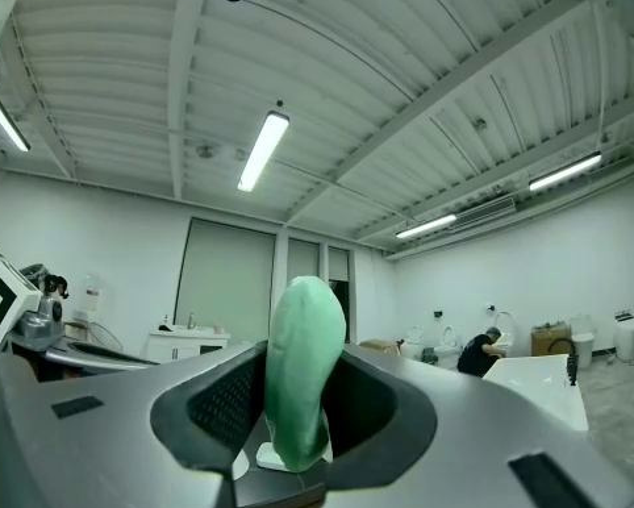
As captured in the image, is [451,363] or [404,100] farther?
[451,363]

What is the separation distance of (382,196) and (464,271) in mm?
2402

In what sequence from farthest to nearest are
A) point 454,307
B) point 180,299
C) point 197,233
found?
point 454,307 > point 197,233 > point 180,299

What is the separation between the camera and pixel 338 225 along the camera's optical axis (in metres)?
4.093

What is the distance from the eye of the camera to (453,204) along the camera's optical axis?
3138 mm

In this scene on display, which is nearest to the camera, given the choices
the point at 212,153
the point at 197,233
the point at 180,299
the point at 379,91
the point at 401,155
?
the point at 379,91

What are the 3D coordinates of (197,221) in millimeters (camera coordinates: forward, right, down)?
(2937, -1974, -532)

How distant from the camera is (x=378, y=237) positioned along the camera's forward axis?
4643 mm

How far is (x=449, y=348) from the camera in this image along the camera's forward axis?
3.261 meters

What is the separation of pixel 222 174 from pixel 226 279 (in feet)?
5.426

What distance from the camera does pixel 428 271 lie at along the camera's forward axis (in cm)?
430.8

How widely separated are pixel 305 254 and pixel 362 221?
1307 mm

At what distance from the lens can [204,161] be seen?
2126 mm

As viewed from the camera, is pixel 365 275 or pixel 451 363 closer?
pixel 451 363

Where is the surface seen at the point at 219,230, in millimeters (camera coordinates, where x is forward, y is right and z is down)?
(3119, -1662, -388)

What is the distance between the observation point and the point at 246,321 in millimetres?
3065

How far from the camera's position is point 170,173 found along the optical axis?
222.7 centimetres

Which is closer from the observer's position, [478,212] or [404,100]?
[404,100]

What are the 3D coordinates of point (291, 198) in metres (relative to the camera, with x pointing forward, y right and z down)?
(3.067, -0.402, -0.892)

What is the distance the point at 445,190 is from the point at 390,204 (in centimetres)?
92.5

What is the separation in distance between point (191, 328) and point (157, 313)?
537mm

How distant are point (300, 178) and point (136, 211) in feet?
8.481

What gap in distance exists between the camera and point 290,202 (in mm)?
3182
